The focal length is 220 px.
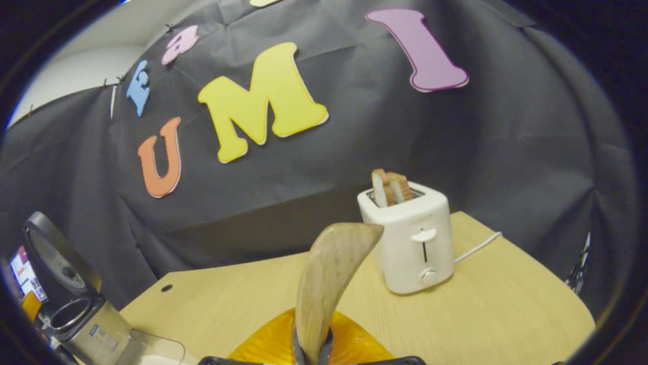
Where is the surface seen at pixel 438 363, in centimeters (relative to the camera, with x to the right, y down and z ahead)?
(14.1, 21.9, 14.2)

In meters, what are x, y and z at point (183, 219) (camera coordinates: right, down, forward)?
(-0.541, 0.135, 0.725)

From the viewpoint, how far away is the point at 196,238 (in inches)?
28.78

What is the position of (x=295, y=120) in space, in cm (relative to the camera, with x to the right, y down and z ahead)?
(-6.7, -18.2, 55.0)

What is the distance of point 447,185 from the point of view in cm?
51.8

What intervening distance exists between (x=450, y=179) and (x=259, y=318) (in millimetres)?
574

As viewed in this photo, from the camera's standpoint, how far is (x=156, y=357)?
201mm

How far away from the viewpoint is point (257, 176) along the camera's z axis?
610mm

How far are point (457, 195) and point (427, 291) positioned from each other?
337 millimetres

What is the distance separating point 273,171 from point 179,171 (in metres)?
0.410

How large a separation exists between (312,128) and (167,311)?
0.709 meters

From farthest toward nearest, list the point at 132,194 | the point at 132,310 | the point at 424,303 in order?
the point at 132,194, the point at 132,310, the point at 424,303

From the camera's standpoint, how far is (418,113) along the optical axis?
1.569 feet

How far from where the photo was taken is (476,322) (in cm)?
18.3

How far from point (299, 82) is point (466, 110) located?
420mm

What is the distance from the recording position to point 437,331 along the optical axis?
0.650 ft

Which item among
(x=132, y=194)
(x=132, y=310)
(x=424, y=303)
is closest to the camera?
(x=424, y=303)

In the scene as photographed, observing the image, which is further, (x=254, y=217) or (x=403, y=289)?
(x=254, y=217)

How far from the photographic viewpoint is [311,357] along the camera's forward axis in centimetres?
7.0

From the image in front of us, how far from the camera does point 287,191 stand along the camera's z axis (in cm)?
59.4

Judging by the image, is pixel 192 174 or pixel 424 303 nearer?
pixel 424 303

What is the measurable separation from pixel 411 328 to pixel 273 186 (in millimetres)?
506

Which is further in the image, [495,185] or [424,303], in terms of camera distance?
[495,185]
